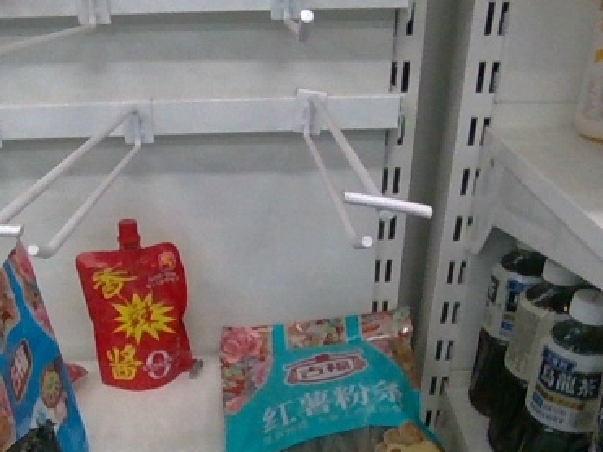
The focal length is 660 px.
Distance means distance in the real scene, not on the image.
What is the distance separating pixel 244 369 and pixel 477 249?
0.26 meters

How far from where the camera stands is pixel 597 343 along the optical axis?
506mm

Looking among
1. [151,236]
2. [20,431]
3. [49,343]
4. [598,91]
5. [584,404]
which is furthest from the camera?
[151,236]

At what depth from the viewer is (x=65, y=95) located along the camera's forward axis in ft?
1.89

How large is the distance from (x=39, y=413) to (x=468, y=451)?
1.406ft

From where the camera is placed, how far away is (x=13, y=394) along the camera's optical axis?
14.52 inches

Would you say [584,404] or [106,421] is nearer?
[584,404]

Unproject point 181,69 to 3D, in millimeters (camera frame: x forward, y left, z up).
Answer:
(581, 105, 134)

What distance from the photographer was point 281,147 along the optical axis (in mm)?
625

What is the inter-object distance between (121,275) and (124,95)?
0.527 feet

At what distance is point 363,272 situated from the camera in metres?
0.69

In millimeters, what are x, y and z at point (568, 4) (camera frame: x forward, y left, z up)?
(597, -226, 187)

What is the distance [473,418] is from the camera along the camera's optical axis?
0.69 metres

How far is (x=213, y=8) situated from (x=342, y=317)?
330 mm

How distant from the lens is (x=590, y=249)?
1.385 feet

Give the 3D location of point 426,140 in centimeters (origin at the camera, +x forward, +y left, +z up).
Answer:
(66.4, -12.1, 8.2)

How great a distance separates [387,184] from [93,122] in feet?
0.93

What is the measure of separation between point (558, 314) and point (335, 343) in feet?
0.73

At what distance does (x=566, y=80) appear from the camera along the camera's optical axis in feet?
2.04

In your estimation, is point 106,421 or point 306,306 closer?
point 106,421

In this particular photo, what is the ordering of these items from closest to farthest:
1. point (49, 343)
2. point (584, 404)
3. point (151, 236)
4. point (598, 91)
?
point (49, 343), point (584, 404), point (598, 91), point (151, 236)

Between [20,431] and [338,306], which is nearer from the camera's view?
[20,431]

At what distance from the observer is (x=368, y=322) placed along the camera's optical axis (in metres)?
0.69
